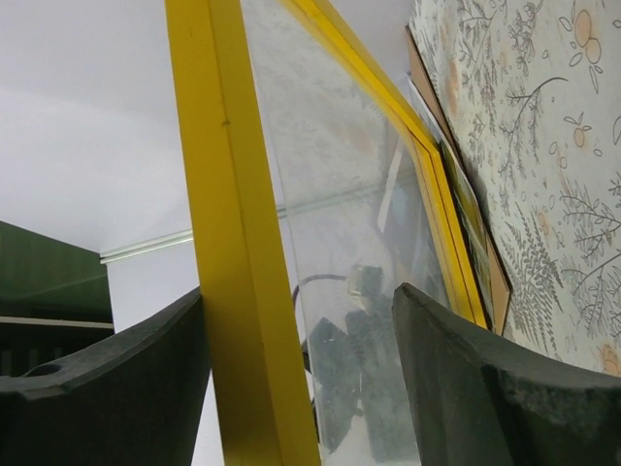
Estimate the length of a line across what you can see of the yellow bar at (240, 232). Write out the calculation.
True span ~ 2.4 cm
Opposite edges: (195, 240), (277, 226)
Span in pixels = sqrt((277 - 195)**2 + (240 - 226)**2) = 83 px
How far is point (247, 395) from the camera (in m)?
0.11
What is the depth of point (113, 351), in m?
0.08
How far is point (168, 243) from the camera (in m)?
1.18
